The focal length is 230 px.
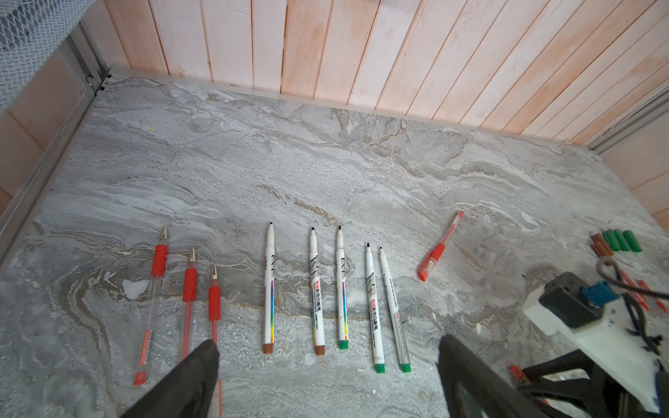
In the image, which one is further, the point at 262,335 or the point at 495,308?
the point at 495,308

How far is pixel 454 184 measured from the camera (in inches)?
16.52

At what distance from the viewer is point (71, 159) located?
27.1 centimetres

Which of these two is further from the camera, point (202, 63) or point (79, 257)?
point (202, 63)

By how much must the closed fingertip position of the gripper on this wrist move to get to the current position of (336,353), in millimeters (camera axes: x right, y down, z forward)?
(10, 81, 146)

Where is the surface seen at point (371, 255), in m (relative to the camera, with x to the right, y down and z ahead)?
(0.055, 0.047, 0.298)

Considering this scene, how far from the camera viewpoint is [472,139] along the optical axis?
0.511 m

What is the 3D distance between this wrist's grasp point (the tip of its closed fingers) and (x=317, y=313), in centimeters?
15.8

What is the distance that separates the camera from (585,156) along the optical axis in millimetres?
615

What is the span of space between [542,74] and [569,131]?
255mm

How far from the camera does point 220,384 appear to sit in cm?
20.6

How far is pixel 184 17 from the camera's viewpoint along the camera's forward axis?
0.345 m

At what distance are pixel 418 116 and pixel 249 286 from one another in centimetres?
49.8

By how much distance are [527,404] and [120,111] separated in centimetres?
46.1

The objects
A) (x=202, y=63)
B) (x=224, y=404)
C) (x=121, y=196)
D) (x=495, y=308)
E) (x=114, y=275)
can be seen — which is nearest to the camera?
(x=224, y=404)

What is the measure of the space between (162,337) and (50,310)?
9.5cm

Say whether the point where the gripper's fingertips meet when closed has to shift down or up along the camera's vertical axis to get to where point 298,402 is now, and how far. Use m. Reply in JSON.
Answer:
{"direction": "down", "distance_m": 0.108}

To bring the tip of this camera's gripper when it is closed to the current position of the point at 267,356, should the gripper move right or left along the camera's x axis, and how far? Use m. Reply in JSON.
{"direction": "left", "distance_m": 0.057}

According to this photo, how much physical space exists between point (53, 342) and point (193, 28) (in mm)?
401

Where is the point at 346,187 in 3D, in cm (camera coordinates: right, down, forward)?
(2.8, -3.9, 35.3)

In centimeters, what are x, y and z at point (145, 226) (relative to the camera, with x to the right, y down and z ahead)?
(-19.7, 1.1, 25.4)

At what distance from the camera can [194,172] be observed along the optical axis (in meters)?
0.302

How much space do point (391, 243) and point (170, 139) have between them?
32.9 centimetres

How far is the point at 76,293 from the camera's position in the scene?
212 mm

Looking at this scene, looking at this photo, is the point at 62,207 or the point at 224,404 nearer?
the point at 224,404

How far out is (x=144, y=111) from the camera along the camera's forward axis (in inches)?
13.00

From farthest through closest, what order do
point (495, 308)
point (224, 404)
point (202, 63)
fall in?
point (202, 63) > point (495, 308) > point (224, 404)
